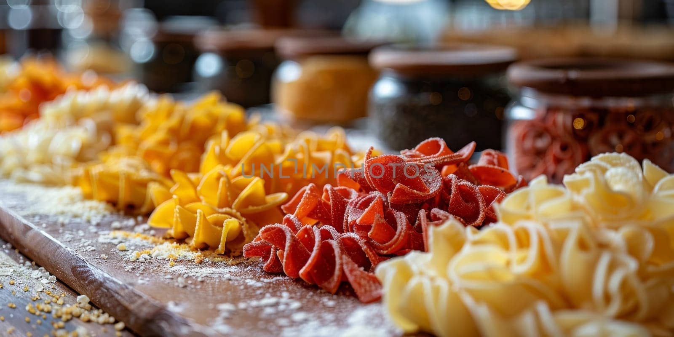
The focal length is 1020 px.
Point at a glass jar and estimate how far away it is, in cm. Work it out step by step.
Position in the image: (440, 94)
Opposite edges: (370, 101), (505, 89)
Size in the image = sqrt((505 - 370)^2 + (101 - 89)^2) = 136 px
Real size ≈ 9.3 cm
Distance = focal length * real size / size in the image = 1020 * 9.3 / 136 = 69.8 cm
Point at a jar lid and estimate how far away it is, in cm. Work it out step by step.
Position in the image: (444, 59)
Opposite edges: (370, 59), (515, 59)
Size in the image = 515 - 370 = 145 px
Real size ≈ 10.1 cm
Distance = focal length * real size / size in the image = 1020 * 10.1 / 145 = 71.0 cm
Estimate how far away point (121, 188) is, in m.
0.641
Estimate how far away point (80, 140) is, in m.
0.735
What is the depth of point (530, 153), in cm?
62.5
